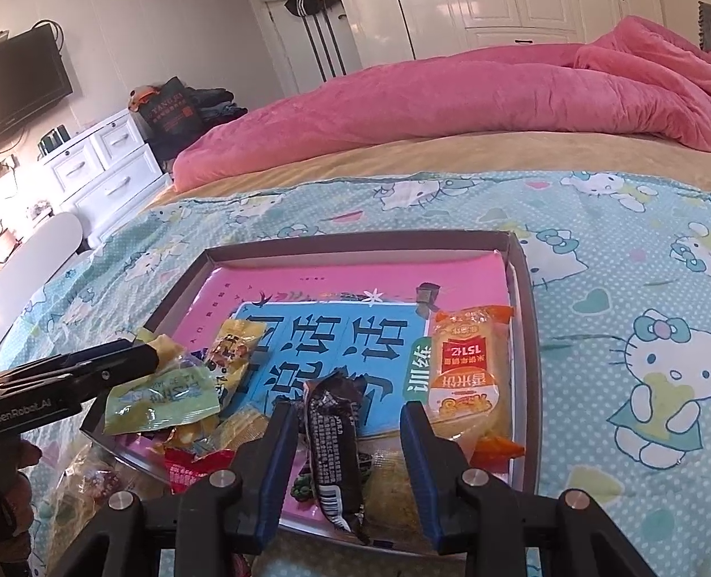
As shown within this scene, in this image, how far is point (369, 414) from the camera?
0.19 meters

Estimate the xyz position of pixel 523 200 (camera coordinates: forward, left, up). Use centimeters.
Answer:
(32.5, -17.4, 9.5)

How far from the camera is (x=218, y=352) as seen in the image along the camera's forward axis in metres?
0.23

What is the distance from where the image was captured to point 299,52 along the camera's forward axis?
2760 millimetres

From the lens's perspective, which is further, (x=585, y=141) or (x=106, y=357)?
(x=585, y=141)

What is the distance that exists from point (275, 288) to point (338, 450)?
204 mm

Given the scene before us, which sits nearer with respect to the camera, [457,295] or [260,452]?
[260,452]

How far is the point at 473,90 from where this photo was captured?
1.670 feet

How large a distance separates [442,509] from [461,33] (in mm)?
2664

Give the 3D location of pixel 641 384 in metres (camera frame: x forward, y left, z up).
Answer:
(0.152, -0.175, -0.053)

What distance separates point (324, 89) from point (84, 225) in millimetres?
1085

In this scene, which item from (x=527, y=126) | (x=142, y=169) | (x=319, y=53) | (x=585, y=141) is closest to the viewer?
(x=585, y=141)

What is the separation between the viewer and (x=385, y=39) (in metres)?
2.03

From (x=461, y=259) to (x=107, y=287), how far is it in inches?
18.84

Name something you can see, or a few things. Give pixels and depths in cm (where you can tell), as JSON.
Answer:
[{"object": "shallow grey-rimmed tray", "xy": [522, 288], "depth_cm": 21.5}, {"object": "clear packet", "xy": [84, 486]}, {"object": "dark brown bar", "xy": [332, 452], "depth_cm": 12.9}, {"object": "orange packet", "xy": [468, 373], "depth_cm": 17.3}, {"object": "small yellow packet", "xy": [237, 351], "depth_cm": 22.8}, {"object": "yellow cake", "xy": [157, 396], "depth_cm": 19.0}]

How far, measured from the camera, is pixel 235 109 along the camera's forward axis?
198.5 centimetres

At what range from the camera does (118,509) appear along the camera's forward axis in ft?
0.18

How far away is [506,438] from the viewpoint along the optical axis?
0.14 metres
